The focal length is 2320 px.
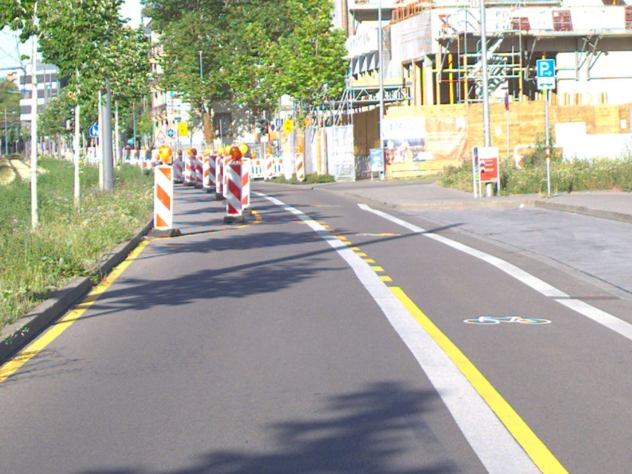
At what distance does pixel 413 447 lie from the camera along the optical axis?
468 inches

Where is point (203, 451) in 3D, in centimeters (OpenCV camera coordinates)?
(-56, 106, 1161)

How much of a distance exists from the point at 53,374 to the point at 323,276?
11.1 metres

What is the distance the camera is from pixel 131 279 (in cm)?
2618

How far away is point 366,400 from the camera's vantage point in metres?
14.1

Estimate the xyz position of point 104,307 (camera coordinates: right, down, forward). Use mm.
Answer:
(-1979, 660, 21815)

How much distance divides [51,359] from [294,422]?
422 cm

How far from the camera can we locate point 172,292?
946 inches

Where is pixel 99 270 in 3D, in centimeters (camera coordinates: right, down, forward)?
(-237, 36, 2541)

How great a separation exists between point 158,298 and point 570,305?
13.4 feet

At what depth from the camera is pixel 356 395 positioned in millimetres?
14223

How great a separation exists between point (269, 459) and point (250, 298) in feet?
38.6

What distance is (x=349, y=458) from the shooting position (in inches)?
447

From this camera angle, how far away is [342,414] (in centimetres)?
1319

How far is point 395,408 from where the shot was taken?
534 inches

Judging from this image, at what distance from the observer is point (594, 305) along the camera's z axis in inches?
880
